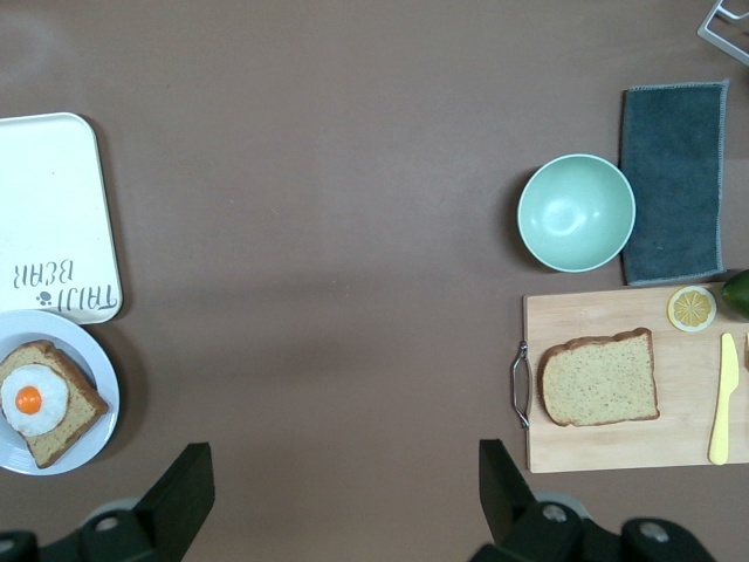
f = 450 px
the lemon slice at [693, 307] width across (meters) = 0.06
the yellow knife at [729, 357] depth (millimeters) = 572
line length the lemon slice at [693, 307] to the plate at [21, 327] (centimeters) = 85
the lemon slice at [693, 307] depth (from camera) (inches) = 22
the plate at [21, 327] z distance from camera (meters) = 0.56
